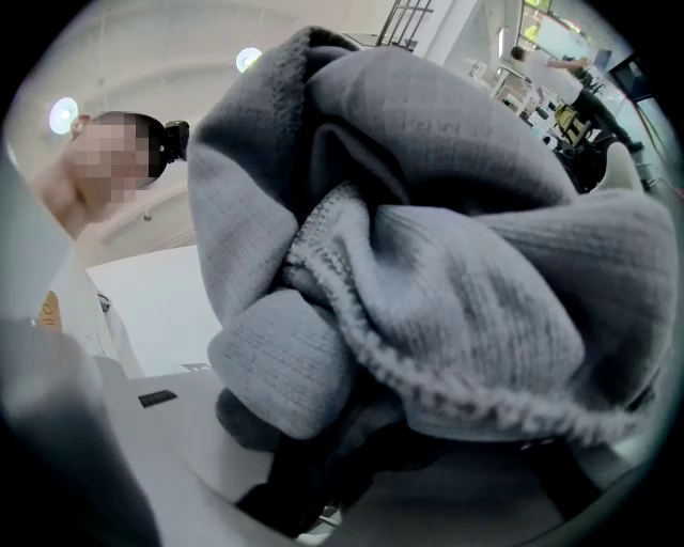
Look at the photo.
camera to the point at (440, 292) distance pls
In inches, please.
Approximately 3.2 in.
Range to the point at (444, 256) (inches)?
The point at (444, 256) sits about 3.2 in away.
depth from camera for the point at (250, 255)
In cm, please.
The depth is 10.9 cm.
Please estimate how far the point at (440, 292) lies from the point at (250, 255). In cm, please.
About 12.6 cm apart.
